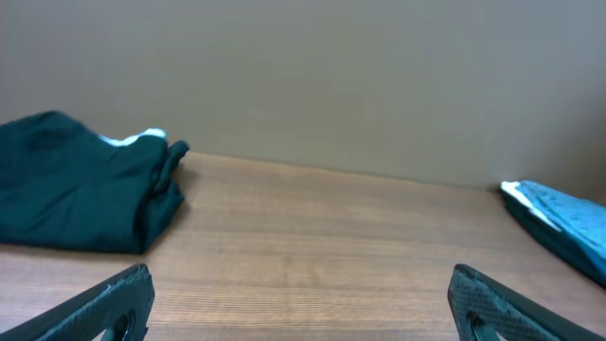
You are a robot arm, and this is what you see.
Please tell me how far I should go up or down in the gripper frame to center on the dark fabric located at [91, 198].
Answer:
down 0.106 m
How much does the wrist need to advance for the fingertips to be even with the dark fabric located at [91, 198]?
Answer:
about 0.223 m
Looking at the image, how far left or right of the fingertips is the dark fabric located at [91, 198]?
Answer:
left 0.239 m
